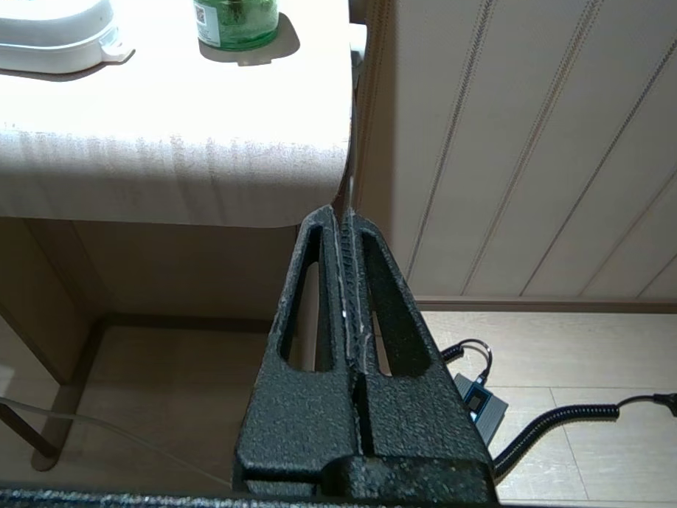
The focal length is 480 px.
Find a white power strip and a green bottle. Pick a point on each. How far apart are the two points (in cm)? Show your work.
White power strip: pixel (26, 23), depth ≈ 17.8 cm
Green bottle: pixel (236, 0), depth ≈ 19.5 cm
Difference across the image ≈ 7.9 cm
Depth difference = 19.5 - 17.8 = 1.7 cm
Distance = √(difference across the image² + depth difference²) = √(7.9² + 1.7²) = 8.1 cm
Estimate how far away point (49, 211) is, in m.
0.196
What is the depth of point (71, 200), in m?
0.189
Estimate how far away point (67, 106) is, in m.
0.181
